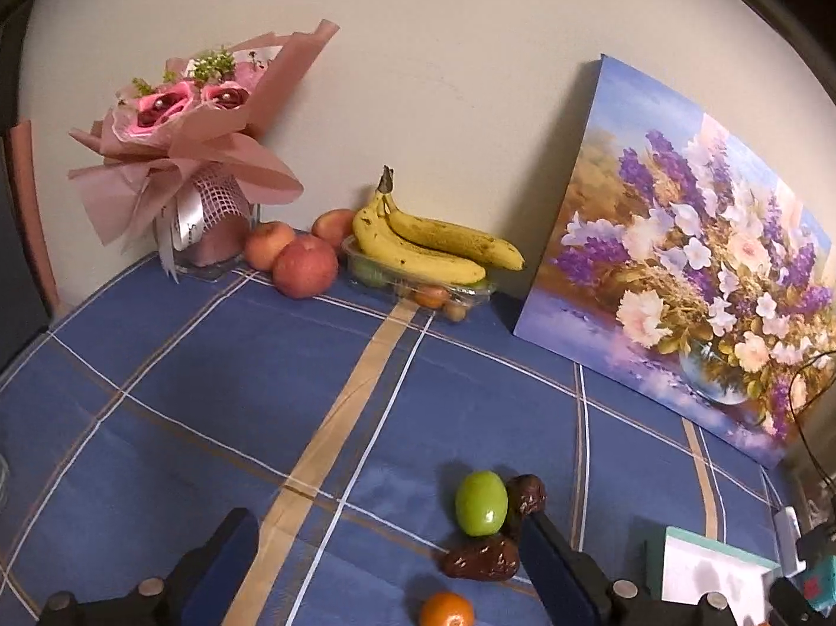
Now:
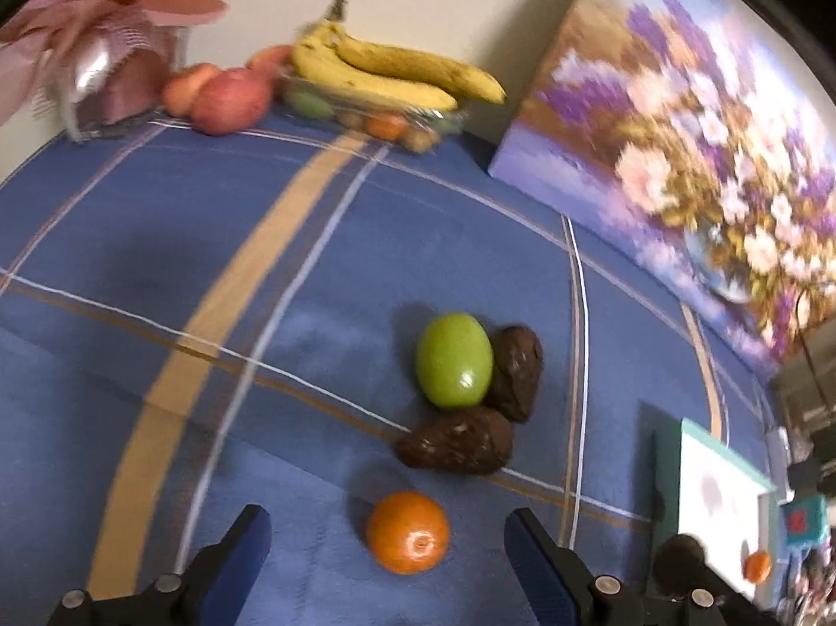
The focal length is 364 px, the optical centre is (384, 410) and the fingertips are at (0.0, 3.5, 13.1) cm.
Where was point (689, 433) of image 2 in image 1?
[677, 536]
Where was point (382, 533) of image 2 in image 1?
[429, 619]
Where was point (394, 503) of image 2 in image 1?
[438, 599]
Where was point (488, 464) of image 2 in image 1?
[502, 574]
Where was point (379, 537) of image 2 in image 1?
[427, 622]
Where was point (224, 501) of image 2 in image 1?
[318, 596]
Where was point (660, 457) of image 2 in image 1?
[649, 562]
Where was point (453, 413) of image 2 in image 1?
[479, 539]
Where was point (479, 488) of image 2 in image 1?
[496, 591]
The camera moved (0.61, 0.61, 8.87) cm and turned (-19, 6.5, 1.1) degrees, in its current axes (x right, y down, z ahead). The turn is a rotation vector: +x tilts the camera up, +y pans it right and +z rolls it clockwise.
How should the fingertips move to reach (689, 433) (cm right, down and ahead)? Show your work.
Match in image 1: (677, 536)
Lens distortion: too large to triangulate
Depth: about 21.8 cm
Right of the camera: about 24.9 cm
Down from the camera: about 1.8 cm
Offset = (right, down, depth) - fingertips = (24.9, 1.8, 21.8) - (0.0, 3.5, 13.1) = (24.9, -1.7, 8.7) cm
Between the fingers? no
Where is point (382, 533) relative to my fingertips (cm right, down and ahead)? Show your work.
Match in image 1: (429, 619)
Lens distortion: too large to triangulate
Depth: about 14.2 cm
Right of the camera: about -0.1 cm
Down from the camera: about 5.0 cm
Offset = (right, down, depth) - fingertips = (-0.1, 5.0, 14.2) - (0.0, 3.5, 13.1) = (-0.1, 1.5, 1.1) cm
Between the fingers? maybe
